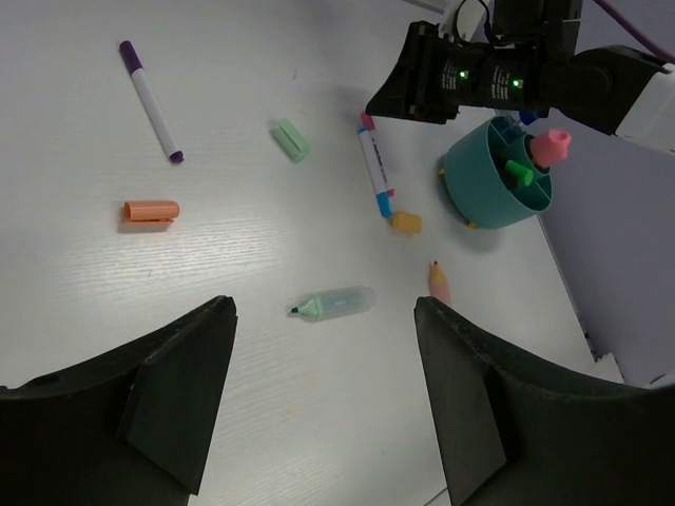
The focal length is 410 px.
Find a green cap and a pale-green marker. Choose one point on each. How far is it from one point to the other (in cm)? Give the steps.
Green cap: at (292, 140), depth ≈ 44.7 cm
Pale-green marker: at (335, 304), depth ≈ 41.7 cm
Difference across the image ≈ 18.0 cm
Depth difference = 44.7 − 41.7 = 3.0 cm
Distance = √(difference across the image² + depth difference²) = √(18.0² + 3.0²) = 18.2 cm
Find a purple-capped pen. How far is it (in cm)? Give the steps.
Position in the image: (151, 102)
Edges: (122, 42), (178, 163)
Size in pixels = √((178 − 122)² + (163 − 42)²) = 133 px
Actual size ≈ 12.5 cm
Depth = focal length × actual size ÷ size in pixels = 410 × 12.5 ÷ 133 = 38.5 cm
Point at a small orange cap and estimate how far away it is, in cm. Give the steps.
Position in the image: (406, 221)
Edges: (391, 218), (421, 228)
Size in pixels = √((421 − 391)² + (228 − 218)²) = 32 px
Actual size ≈ 4.1 cm
Depth = focal length × actual size ÷ size in pixels = 410 × 4.1 ÷ 32 = 52.5 cm
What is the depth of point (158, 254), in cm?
34.0
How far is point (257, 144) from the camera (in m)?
0.434
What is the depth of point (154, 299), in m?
0.327
